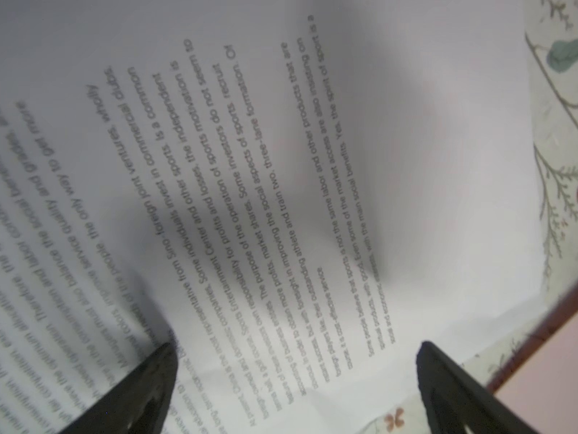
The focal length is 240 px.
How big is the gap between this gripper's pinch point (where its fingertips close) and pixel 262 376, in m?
0.03

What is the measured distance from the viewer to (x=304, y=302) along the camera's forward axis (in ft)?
0.35

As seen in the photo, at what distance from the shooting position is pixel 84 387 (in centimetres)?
9.2

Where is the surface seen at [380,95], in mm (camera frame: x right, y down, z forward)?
(38, -47, 100)

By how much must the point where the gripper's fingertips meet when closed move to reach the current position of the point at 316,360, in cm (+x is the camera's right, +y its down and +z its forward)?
(1.1, 1.2, 2.1)

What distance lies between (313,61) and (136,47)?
59 millimetres

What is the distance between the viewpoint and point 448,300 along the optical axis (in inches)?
5.06

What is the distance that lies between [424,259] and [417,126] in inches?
2.37

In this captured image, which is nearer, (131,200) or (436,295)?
(131,200)

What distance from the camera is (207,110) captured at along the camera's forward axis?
8.6cm

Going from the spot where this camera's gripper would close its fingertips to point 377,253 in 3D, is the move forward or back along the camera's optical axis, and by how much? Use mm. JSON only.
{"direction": "forward", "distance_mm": 19}

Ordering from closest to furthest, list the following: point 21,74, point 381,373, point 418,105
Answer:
1. point 21,74
2. point 418,105
3. point 381,373

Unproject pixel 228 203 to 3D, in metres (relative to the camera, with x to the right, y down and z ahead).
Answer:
(-0.023, -0.005, 0.093)

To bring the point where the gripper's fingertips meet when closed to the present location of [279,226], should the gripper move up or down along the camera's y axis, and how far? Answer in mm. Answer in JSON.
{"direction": "up", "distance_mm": 47}

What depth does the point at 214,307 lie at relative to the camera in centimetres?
9.9

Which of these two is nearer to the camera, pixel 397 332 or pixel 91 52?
pixel 91 52

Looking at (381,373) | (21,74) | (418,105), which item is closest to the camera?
(21,74)

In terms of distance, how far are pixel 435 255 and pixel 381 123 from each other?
6.8cm

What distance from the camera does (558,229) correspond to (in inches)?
5.54

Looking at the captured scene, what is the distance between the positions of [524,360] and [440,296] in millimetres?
91

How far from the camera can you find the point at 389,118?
0.10m

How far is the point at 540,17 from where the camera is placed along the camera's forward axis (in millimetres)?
113

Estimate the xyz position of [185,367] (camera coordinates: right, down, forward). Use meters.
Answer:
(-0.042, 0.057, 0.100)

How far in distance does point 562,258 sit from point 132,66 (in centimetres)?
24.0

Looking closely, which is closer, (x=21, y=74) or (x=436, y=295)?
(x=21, y=74)

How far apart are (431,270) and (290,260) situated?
0.07m

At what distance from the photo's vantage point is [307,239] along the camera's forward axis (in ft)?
0.34
